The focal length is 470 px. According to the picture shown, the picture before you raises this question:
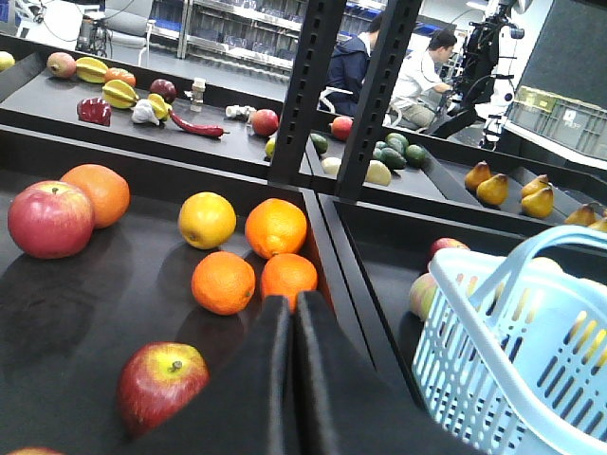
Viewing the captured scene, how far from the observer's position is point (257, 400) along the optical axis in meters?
0.070

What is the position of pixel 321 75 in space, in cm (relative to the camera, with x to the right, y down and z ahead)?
(4.9, -22.5, 79.4)

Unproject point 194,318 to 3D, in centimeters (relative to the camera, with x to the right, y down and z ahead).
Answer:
(-11.4, 12.8, 55.0)

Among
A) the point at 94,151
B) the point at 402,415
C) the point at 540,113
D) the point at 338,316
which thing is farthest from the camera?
the point at 540,113

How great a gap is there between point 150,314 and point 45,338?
0.109 metres

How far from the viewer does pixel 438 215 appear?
3.212ft

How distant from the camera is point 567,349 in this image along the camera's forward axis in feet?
1.740

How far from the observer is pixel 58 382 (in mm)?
418

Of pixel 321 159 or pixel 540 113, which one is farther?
pixel 540 113

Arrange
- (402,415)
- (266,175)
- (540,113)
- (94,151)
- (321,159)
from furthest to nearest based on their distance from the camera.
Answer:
(540,113) > (321,159) > (266,175) > (94,151) > (402,415)

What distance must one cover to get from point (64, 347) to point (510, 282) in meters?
0.410

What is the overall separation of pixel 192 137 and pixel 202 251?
575 millimetres

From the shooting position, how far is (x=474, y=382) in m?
0.408

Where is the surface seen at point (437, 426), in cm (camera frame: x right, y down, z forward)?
(2.2, 3.3, 7.1)

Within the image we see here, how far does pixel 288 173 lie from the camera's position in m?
0.854

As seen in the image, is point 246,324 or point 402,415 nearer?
point 402,415

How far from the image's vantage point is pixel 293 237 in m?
0.685

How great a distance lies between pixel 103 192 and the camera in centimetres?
64.3

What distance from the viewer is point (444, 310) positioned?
18.90 inches

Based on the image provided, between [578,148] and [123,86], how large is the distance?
215.7 cm

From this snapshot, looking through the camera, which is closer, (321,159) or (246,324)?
(246,324)

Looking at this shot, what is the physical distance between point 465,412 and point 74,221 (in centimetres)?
46.4

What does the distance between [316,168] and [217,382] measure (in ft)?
3.019
